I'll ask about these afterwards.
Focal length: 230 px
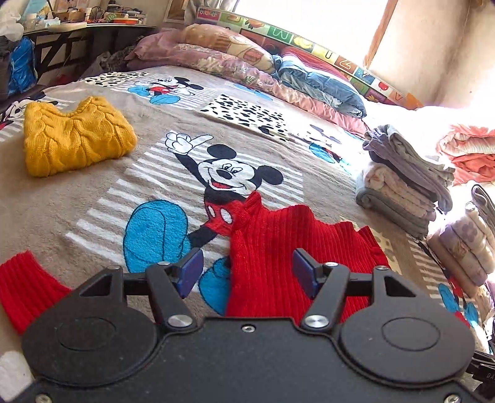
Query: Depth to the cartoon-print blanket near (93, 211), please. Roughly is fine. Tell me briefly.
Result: Looks like 235 mm.
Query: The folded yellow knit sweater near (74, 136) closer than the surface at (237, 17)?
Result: yep
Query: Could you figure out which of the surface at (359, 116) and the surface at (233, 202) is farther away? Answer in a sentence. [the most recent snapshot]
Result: I think the surface at (359, 116).
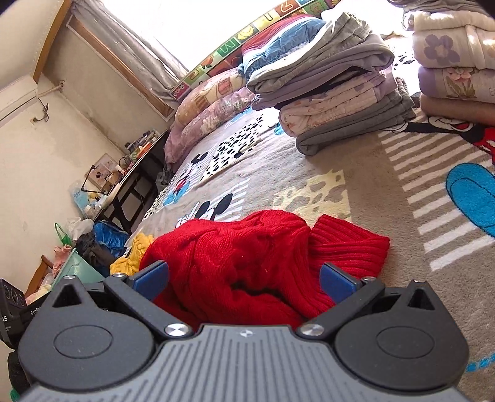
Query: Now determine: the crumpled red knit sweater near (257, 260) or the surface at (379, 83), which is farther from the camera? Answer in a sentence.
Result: The farther one is the surface at (379, 83).
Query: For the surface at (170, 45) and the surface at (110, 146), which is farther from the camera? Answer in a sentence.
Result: I'd go with the surface at (110, 146).
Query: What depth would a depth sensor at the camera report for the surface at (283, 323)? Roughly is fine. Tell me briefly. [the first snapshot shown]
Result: About 61 mm from the camera.
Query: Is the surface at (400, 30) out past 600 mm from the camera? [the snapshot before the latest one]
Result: yep
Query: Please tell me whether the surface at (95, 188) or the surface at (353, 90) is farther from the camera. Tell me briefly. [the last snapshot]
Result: Looks like the surface at (95, 188).
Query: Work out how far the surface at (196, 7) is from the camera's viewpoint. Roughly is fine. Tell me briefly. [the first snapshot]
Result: 1136 mm or so.
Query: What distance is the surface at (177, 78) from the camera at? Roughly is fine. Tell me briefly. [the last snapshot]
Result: Maybe 1533 mm.
